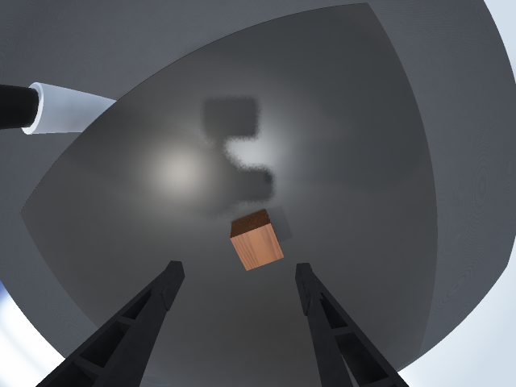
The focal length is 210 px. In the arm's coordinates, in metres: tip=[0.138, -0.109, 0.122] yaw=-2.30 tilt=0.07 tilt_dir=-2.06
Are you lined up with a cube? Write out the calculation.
Cube: pixel (255, 240)
Where the gripper would land: (240, 193)
Offset right in the picture ≈ 0.016 m
Offset up in the picture ≈ -0.041 m
Picture right, in the arm's axes = (cos(yaw), sin(yaw)) = (cos(-2.30), sin(-2.30)) = (-0.666, -0.746)
Picture up, in the arm's axes = (-sin(yaw), cos(yaw)) = (0.746, -0.666)
Move = offset right × picture right + offset up × picture up = 0.016 × (-0.666, -0.746) + (-0.041) × (0.746, -0.666) = (-0.041, 0.015) m
New position = tip + move = (0.138, -0.109) + (-0.041, 0.015) = (0.097, -0.094) m
Length of the move = √((-0.041)² + 0.015²) = 0.044 m
Lined up (within 0.02 m)? 0.044 ≥ 0.02, so no
